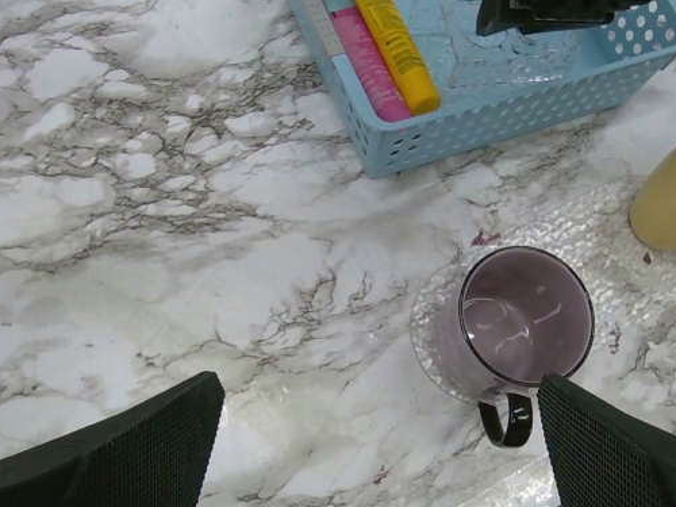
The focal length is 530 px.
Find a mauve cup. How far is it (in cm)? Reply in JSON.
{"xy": [517, 325], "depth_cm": 40.3}
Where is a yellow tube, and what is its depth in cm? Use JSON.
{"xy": [403, 58], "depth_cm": 43.0}
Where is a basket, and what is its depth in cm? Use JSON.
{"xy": [538, 110], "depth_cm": 42.8}
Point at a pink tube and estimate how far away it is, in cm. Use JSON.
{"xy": [349, 25], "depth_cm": 45.1}
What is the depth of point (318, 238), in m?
0.41
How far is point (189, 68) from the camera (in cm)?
42.6
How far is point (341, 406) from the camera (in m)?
0.38
